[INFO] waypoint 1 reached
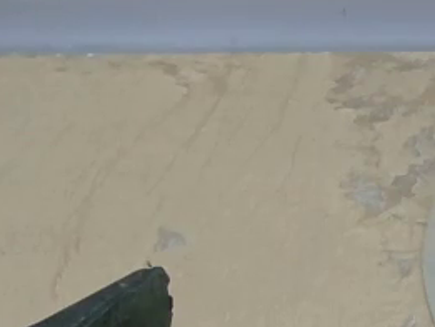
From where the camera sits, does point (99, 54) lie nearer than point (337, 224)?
No
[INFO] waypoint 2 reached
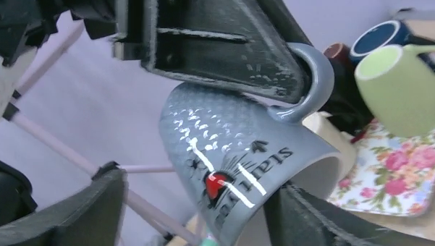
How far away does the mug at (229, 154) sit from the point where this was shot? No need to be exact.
130 millimeters
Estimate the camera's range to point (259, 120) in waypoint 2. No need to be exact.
137 millimeters
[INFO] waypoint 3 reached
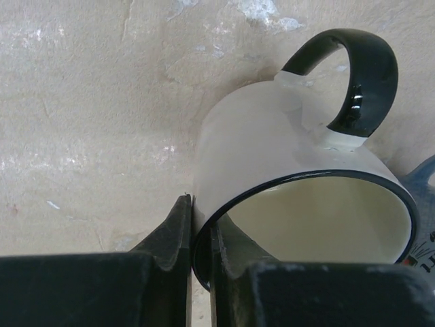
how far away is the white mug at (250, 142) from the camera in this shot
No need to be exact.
118 millimeters
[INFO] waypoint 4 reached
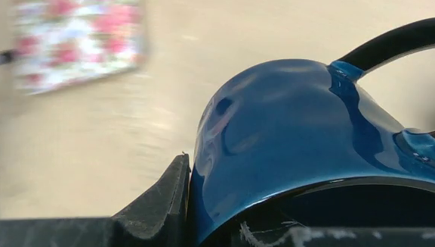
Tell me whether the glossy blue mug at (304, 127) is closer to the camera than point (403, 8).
Yes
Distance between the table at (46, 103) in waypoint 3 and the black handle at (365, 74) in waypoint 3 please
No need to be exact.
163 millimeters
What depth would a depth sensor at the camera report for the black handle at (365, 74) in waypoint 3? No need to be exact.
88 millimeters
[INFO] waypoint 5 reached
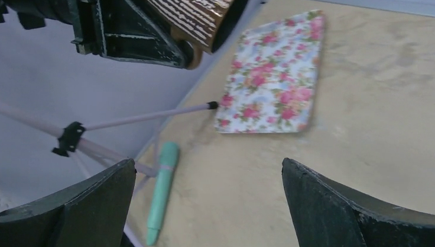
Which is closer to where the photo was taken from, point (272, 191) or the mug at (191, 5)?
The mug at (191, 5)
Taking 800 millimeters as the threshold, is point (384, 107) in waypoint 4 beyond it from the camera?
No
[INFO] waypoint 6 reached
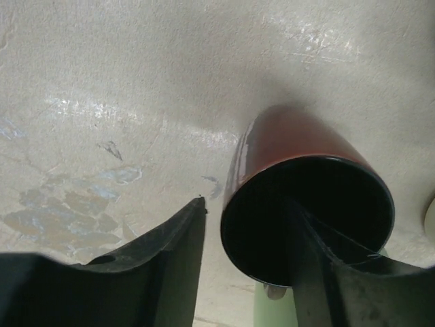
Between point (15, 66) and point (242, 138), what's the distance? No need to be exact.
131 millimeters
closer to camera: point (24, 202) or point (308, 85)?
Point (308, 85)
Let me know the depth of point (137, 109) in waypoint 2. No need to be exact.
660 millimeters
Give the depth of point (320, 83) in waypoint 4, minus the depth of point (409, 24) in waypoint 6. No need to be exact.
-32 millimeters
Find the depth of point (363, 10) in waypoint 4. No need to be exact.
392 millimeters
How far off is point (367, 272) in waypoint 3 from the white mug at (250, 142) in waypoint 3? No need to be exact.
86 millimeters
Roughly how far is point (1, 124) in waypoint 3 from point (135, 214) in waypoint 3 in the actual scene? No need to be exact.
100 millimeters
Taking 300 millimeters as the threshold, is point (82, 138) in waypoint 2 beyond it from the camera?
Yes
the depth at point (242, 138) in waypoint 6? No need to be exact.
181 millimeters
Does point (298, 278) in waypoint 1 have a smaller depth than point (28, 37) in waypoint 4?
Yes
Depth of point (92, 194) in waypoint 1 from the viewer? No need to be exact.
428 millimeters
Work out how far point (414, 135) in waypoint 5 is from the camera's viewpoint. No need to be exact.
368 millimeters
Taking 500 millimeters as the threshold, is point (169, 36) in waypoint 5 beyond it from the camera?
No
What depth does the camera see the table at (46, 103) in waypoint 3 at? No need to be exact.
166 millimeters
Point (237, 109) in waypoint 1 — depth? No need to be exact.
473 millimeters
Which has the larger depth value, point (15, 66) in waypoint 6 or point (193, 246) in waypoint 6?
Point (15, 66) in waypoint 6
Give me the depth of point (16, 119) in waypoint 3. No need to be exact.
168 millimeters
